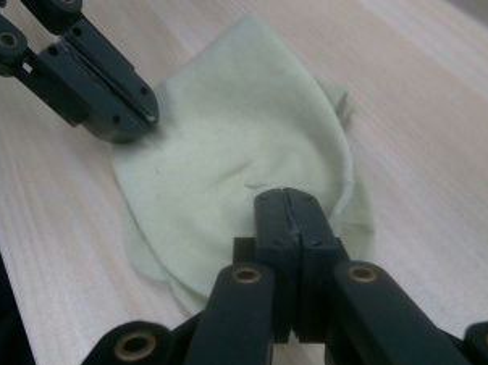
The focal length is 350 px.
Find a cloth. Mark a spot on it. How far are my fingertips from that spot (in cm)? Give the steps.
Where the fingertips would meet: pixel (277, 214), depth: about 11.2 cm
Cloth: pixel (246, 139), depth: about 13.0 cm
Forward = object depth - fingertip depth = 13.0 - 11.2 = 1.8 cm
Right of the fingertips: about -1.0 cm
Down from the fingertips: about -2.6 cm
Total distance = sqrt(forward^2 + right^2 + down^2) = sqrt(1.8^2 + (-1.0)^2 + (-2.6)^2) = 3.3 cm
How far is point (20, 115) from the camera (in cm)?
16.7
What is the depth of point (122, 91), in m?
0.128
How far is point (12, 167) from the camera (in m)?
0.154
